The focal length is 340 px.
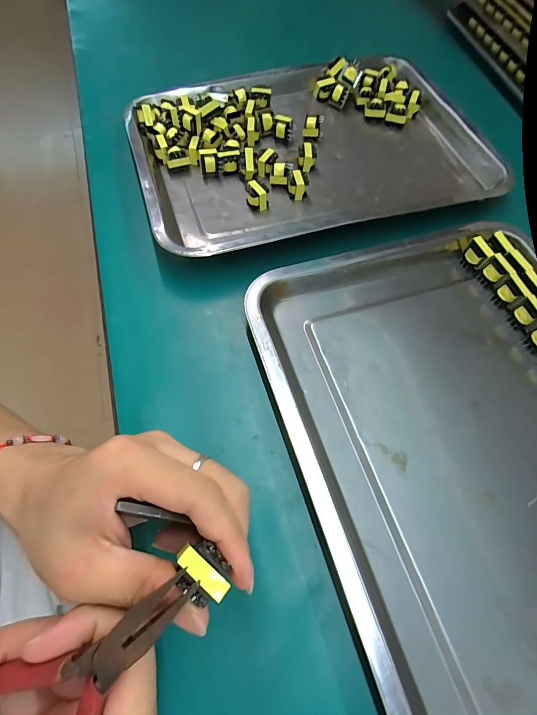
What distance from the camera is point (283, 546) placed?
0.740 ft

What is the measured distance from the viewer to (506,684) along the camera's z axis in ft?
0.651

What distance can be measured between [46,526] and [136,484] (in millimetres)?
48

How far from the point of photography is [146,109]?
14.50 inches

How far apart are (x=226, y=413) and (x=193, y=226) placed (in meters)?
0.192

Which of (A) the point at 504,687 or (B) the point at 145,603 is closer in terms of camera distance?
(B) the point at 145,603

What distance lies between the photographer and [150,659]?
0.144 meters

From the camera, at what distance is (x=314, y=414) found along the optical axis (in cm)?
26.3

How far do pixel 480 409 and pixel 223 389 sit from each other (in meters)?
0.206

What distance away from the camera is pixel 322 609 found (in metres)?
0.210

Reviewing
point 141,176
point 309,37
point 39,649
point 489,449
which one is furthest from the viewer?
point 309,37

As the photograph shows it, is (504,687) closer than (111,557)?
No

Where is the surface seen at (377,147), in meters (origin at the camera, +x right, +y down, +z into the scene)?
(0.134, -0.258, 0.416)

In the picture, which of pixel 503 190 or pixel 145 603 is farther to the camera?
pixel 503 190

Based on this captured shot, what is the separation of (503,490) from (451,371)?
0.094 meters

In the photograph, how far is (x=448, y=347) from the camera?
0.946ft

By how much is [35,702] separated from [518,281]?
42.3cm

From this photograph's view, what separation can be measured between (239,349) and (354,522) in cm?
15.9

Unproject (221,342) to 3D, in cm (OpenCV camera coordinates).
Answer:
(-4.1, -1.3, 29.1)

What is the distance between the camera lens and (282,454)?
25.0cm

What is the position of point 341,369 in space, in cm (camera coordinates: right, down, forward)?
(6.1, 1.1, 28.2)

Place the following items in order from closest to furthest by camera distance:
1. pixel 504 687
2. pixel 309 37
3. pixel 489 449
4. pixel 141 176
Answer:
1. pixel 504 687
2. pixel 489 449
3. pixel 141 176
4. pixel 309 37

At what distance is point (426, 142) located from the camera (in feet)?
1.386
